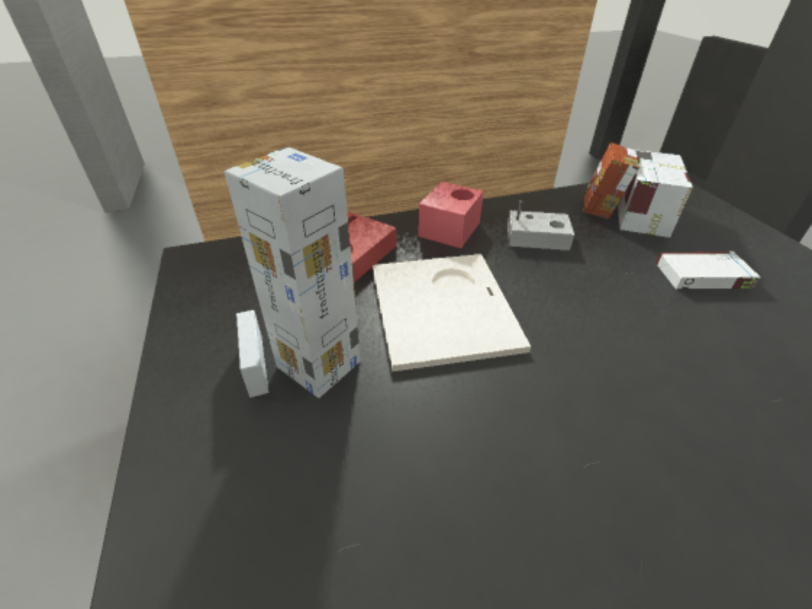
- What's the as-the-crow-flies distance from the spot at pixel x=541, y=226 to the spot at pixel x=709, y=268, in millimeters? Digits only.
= 191
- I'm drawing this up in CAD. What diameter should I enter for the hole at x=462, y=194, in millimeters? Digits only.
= 30
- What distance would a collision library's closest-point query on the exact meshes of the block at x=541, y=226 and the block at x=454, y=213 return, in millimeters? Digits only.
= 37
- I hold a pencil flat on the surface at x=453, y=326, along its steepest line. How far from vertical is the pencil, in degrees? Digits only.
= 90
